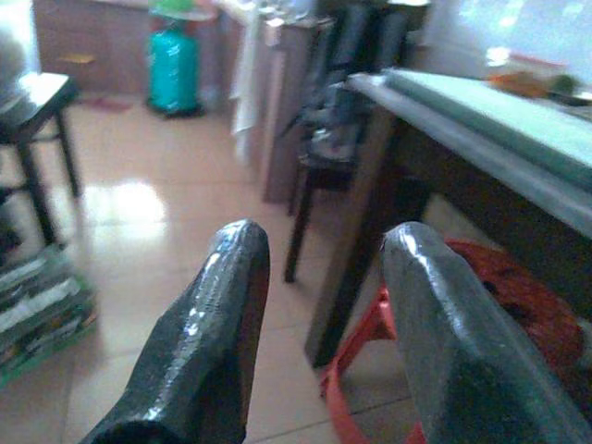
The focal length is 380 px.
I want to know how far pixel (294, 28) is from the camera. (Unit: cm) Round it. Roughly 118 centimeters from the viewpoint.
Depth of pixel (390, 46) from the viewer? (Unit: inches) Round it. Around 41 inches.
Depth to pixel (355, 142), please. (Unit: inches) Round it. About 39 inches from the camera.
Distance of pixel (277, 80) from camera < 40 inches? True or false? false
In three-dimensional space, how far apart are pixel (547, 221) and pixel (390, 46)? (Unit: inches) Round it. That's roughly 33 inches.
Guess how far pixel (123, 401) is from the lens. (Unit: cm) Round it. Roughly 5 centimeters from the viewpoint.
